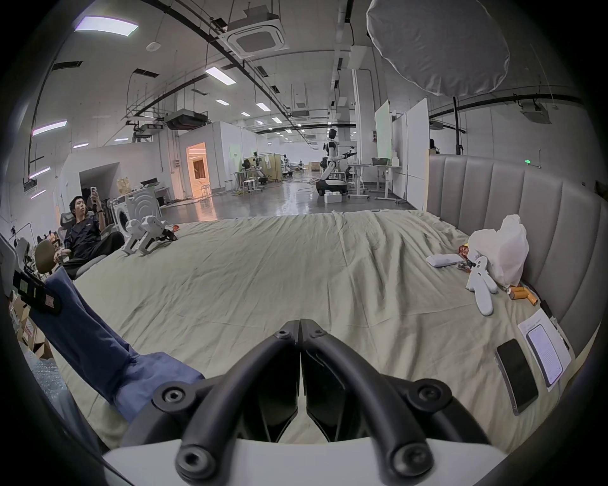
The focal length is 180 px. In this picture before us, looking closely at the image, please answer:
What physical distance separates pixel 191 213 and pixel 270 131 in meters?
4.435

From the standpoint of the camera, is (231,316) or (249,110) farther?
(249,110)

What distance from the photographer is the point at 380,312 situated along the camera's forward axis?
325 millimetres

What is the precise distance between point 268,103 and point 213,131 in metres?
2.408

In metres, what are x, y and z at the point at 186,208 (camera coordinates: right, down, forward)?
(-3.656, -1.091, 4.729)

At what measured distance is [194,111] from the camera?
15.571ft

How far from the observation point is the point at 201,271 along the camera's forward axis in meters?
0.514

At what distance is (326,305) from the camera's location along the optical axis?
367 millimetres

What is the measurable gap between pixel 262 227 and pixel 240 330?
60.1cm

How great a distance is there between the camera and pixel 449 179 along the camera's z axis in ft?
2.130

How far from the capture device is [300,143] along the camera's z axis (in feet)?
20.405

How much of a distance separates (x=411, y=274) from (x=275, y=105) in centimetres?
774.0

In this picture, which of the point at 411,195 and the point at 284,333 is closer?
the point at 284,333

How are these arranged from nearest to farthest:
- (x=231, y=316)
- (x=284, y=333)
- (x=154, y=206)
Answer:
(x=284, y=333) < (x=231, y=316) < (x=154, y=206)

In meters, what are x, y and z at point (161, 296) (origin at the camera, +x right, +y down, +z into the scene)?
(-0.405, 0.151, 0.389)

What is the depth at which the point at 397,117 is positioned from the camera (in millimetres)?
2937

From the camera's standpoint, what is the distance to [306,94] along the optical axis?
18.155 ft

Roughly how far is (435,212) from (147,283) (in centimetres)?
133.9

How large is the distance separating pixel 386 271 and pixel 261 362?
0.455 metres

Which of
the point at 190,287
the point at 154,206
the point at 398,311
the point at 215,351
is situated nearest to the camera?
the point at 215,351

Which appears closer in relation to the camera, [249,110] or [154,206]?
[154,206]

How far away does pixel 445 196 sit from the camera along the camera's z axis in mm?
710

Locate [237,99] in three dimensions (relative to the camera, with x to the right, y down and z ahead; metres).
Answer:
(-2.556, -5.562, 5.156)
